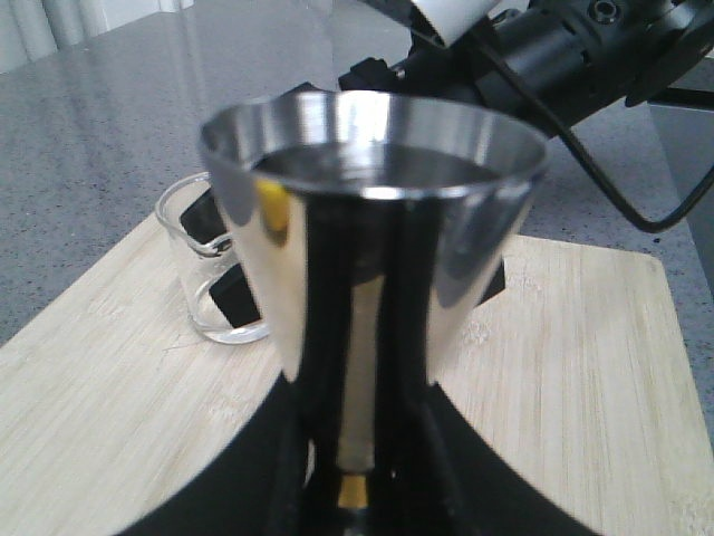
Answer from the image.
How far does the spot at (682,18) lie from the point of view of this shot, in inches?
9.3

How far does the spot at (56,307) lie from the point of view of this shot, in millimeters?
255

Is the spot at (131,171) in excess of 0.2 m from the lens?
Yes

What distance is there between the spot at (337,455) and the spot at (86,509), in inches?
5.3

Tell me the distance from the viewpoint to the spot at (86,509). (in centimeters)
17.7

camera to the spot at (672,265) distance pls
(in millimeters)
315

